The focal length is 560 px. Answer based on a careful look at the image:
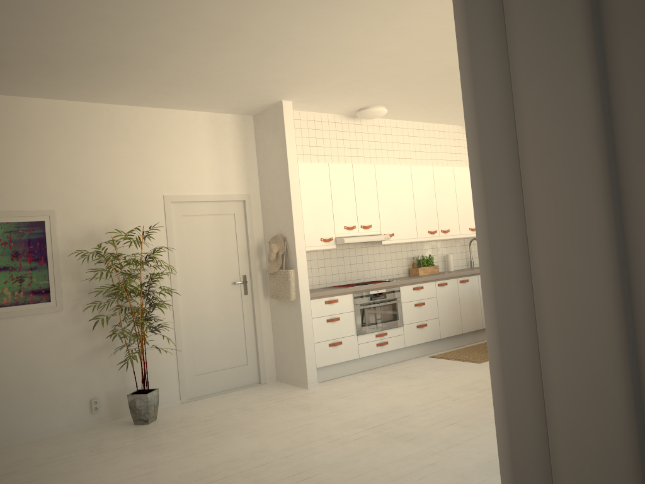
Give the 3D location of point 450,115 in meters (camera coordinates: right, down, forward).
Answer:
(1.60, -1.53, 6.99)

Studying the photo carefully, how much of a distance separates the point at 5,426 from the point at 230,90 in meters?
3.42

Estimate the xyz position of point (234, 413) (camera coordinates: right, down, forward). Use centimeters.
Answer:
(-77, 153, 488)

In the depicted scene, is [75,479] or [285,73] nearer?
[75,479]

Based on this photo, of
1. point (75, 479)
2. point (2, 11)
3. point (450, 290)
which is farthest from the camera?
point (450, 290)

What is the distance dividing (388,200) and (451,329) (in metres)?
1.78

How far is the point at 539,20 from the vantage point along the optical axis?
50cm

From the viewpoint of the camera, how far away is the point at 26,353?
4.67 meters

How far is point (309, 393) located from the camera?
535cm

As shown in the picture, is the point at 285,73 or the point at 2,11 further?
the point at 285,73

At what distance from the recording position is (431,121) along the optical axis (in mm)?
7244

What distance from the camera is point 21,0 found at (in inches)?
125

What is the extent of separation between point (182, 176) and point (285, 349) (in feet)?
6.77

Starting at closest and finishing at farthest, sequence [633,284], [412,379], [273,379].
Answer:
[633,284]
[412,379]
[273,379]

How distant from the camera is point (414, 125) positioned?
7.12m

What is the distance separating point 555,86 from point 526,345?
0.85 ft

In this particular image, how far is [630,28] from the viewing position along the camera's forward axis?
0.41 meters

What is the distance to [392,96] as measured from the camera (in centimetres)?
588

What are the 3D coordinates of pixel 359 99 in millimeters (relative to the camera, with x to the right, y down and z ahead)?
(386, -1453, 5857)

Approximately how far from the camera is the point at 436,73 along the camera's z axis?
17.1 feet

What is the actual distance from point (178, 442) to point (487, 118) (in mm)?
4186

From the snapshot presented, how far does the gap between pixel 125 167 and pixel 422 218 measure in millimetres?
3639

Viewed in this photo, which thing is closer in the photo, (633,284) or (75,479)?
(633,284)
